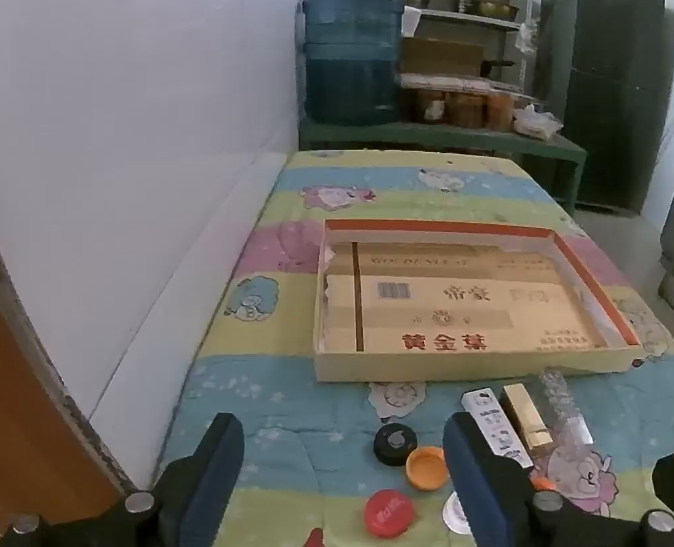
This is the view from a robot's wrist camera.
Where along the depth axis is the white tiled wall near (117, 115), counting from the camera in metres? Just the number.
0.210
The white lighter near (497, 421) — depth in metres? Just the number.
0.267
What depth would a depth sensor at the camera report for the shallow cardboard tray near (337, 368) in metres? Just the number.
0.306
